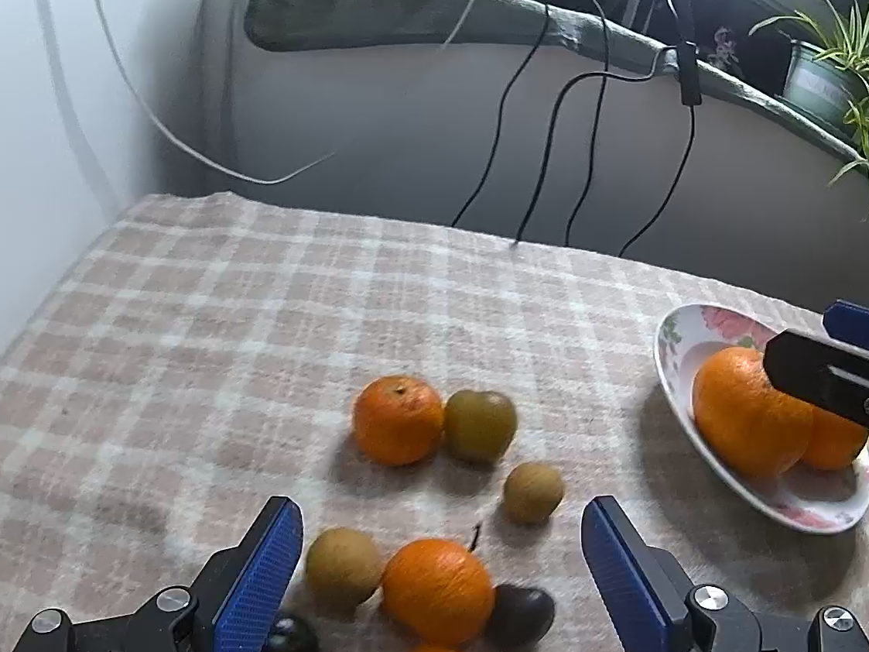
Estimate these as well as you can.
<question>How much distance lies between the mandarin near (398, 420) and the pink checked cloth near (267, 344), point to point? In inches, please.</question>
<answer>The distance separating the mandarin near (398, 420) and the pink checked cloth near (267, 344) is roughly 3.8 inches.</answer>
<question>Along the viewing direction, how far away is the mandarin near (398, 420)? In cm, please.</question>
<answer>From where the picture was taken, the mandarin near (398, 420) is about 18.7 centimetres away.</answer>
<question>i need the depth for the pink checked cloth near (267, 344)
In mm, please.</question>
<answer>The camera is separated from the pink checked cloth near (267, 344) by 237 millimetres.</answer>
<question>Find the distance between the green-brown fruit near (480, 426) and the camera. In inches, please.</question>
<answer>From the lens, the green-brown fruit near (480, 426) is about 7.8 inches away.</answer>
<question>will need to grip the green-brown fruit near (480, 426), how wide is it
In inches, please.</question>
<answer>In reality, the green-brown fruit near (480, 426) is 1.2 inches wide.</answer>
